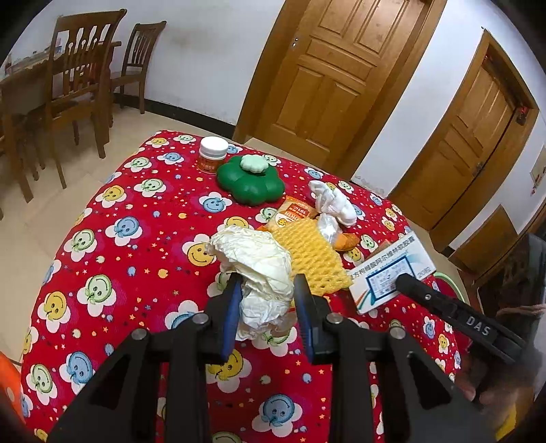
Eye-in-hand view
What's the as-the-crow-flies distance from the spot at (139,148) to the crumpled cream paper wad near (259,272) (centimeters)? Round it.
30 centimeters

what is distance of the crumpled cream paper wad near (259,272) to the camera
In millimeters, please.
102 millimeters

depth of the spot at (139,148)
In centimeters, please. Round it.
27 centimeters

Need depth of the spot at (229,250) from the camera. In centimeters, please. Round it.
11 centimeters

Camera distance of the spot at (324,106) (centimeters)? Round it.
140 centimeters

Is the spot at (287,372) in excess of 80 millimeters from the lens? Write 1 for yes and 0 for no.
1

